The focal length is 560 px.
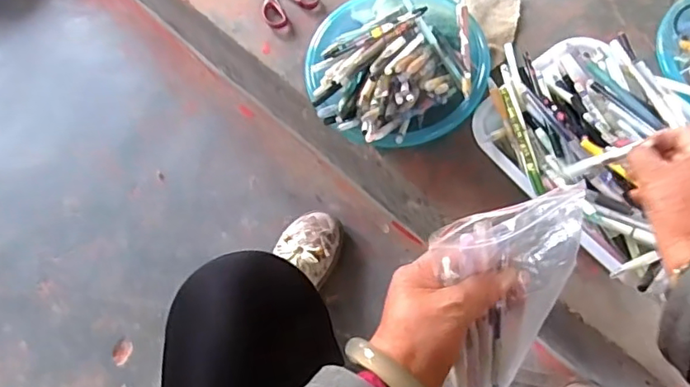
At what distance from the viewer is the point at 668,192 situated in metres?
0.412

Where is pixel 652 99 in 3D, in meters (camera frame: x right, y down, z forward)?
(0.343, -0.105, 0.609)

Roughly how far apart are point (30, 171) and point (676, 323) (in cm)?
95.9

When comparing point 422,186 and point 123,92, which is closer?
point 422,186

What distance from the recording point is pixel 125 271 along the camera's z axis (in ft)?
2.844

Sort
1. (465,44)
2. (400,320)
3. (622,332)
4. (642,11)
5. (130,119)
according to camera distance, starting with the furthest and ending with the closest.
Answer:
(130,119) → (642,11) → (465,44) → (622,332) → (400,320)

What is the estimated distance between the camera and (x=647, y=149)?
451mm

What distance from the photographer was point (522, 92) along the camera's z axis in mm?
648

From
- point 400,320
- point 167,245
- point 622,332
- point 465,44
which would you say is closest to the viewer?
point 400,320

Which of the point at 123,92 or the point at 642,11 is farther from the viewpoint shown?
the point at 123,92

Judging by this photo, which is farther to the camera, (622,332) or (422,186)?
(422,186)

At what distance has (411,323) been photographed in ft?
1.141

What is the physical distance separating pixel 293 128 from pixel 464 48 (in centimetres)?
33.2

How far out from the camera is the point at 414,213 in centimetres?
77.4

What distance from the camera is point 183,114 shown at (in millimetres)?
1002

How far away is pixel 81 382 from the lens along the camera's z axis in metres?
0.819

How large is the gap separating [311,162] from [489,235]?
1.924 feet

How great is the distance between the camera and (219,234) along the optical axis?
901mm

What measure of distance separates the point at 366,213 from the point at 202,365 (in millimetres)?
538

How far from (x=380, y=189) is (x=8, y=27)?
844 millimetres

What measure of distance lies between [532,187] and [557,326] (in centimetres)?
19.2

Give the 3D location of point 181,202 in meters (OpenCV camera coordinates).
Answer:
(-0.264, 0.015, 0.928)

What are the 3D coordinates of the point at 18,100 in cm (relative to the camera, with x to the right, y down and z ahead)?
(-59.6, -17.1, 105.9)
